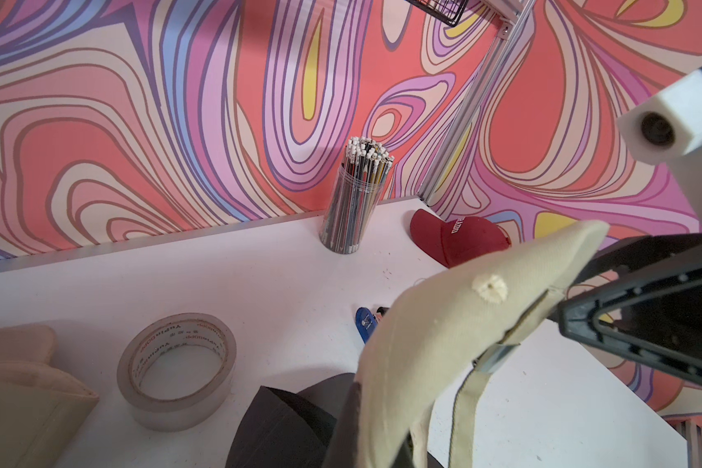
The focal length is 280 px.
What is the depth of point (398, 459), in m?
0.063
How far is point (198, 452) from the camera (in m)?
0.265
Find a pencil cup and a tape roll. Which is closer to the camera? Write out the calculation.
Pencil cup: pixel (355, 196), depth ~ 46.3 cm
Tape roll: pixel (179, 330), depth ~ 30.3 cm
Comparison: 30.3 < 46.3
Closer: tape roll
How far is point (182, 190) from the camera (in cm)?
43.0
